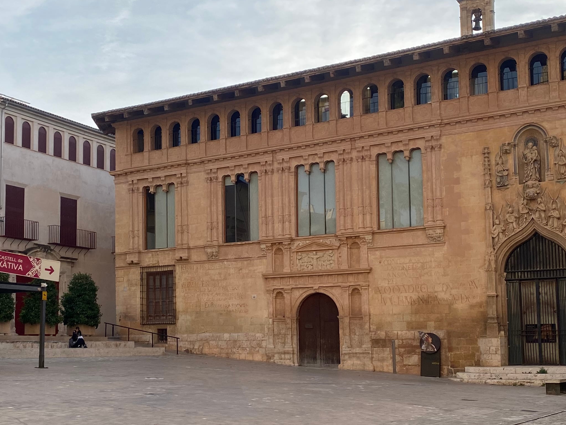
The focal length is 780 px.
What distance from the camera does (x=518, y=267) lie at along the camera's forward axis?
28.8 m

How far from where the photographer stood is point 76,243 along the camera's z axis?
138 ft

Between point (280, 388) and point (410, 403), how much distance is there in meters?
4.26

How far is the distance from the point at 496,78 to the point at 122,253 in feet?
60.8

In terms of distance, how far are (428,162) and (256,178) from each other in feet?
25.4

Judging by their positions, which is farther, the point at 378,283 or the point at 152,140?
the point at 152,140

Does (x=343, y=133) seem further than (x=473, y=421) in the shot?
Yes

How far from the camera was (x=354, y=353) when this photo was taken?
103 feet

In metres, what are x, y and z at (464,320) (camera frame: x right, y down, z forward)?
(6.66, 3.99, 29.25)

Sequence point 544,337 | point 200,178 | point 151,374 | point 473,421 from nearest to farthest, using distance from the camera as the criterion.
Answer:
point 473,421 → point 151,374 → point 544,337 → point 200,178

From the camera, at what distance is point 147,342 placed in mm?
35662

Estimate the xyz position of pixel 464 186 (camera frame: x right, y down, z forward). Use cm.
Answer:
(676, -93, 3011)

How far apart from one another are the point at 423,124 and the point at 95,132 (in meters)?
21.0

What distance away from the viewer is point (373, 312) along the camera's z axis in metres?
31.2

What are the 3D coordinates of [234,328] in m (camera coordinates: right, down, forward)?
(-2.14, 5.08, 33.95)

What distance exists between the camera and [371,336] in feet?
102

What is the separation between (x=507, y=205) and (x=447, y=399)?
487 inches

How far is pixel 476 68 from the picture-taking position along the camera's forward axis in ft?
101

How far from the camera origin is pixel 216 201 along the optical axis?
116 ft

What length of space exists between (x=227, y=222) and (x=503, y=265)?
40.1 ft

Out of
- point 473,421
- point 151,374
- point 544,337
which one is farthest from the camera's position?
point 544,337

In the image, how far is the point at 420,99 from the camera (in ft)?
104

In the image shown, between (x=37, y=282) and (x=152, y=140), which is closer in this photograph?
(x=37, y=282)
